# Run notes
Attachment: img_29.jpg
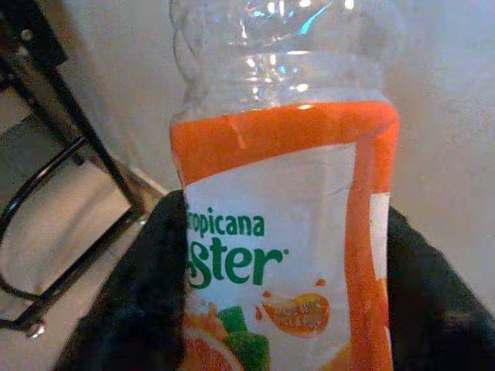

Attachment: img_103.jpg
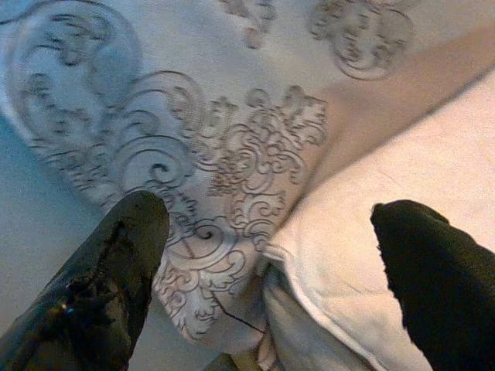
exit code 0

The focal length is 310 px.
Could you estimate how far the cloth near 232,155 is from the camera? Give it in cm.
about 24.0cm

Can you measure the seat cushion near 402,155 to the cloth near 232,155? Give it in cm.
about 19.4cm

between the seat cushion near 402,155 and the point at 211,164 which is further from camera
the seat cushion near 402,155

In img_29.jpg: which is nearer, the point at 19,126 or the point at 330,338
the point at 330,338

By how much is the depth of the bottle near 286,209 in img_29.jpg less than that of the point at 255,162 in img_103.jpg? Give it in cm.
19.2cm

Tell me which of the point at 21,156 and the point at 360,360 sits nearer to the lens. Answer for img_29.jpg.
the point at 360,360

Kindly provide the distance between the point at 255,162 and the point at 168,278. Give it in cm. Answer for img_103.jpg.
about 12.0cm

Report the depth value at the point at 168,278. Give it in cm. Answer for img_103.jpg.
about 25.8cm

